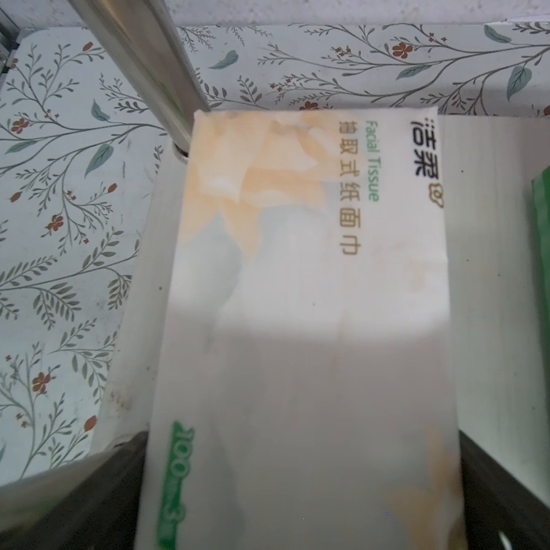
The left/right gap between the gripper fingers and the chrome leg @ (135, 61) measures 2.6 inches left.
